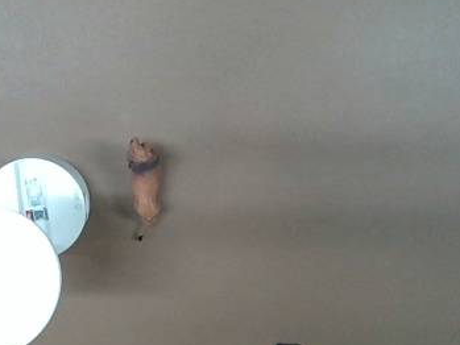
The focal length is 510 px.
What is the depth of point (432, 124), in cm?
59.3
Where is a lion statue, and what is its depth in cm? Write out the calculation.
Position in the image: (146, 188)
Edges: (141, 141), (151, 224)
Apparent size = √((151 − 141)² + (224 − 141)²) = 84 px
Physical size ≈ 9.5 cm
Distance from the camera = focal length × physical size ÷ apparent size = 510 × 9.5 ÷ 84 = 57.7 cm
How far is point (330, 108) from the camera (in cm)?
59.0
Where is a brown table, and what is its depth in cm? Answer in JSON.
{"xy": [364, 55], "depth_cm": 57.8}
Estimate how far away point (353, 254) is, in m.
0.622
